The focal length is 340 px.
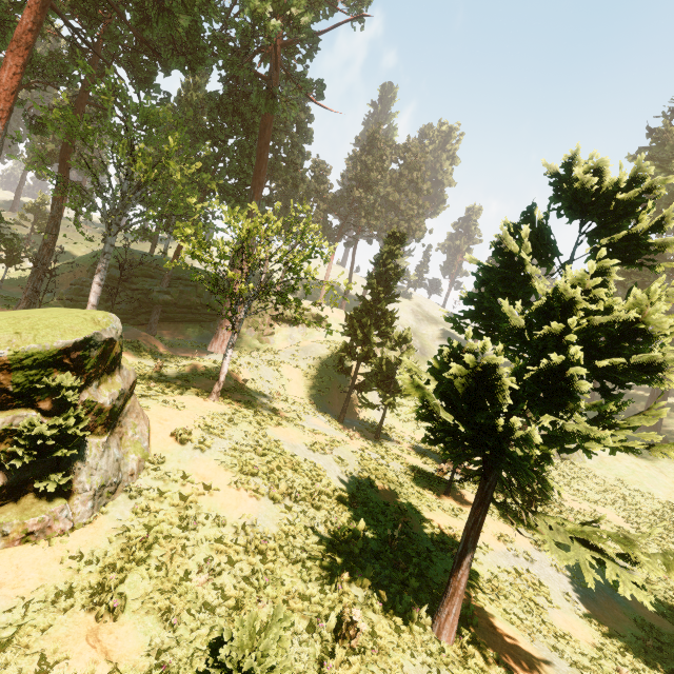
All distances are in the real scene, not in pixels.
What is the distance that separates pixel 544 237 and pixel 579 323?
3.50 m

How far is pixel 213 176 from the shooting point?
107ft

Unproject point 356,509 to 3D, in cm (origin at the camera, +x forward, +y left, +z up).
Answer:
(1365, -79, -697)

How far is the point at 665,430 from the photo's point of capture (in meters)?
43.7

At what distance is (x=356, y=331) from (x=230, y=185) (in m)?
22.1

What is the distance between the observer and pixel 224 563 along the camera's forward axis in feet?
29.1

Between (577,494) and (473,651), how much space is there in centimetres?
2412

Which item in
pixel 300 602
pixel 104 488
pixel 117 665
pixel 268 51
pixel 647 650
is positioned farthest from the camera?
pixel 268 51

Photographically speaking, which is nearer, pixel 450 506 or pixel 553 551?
pixel 553 551

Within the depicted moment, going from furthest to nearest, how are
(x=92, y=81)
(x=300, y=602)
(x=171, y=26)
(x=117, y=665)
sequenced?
(x=92, y=81) → (x=171, y=26) → (x=300, y=602) → (x=117, y=665)

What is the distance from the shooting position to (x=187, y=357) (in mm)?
29250

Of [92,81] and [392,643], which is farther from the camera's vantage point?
[92,81]

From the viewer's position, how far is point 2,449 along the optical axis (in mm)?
7168

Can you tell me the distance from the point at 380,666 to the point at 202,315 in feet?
120

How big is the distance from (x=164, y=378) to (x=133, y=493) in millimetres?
12232

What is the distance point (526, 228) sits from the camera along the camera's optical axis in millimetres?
9023

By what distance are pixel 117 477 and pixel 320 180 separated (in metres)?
53.8

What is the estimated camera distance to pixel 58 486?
8.05 m

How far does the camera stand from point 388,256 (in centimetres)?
2641

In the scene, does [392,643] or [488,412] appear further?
[392,643]

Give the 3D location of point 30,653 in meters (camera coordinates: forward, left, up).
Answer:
(5.67, 5.16, -5.32)

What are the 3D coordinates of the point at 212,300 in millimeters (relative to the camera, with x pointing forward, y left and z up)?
(37875, 14026, 4083)

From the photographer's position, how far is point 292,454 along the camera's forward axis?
14914 millimetres
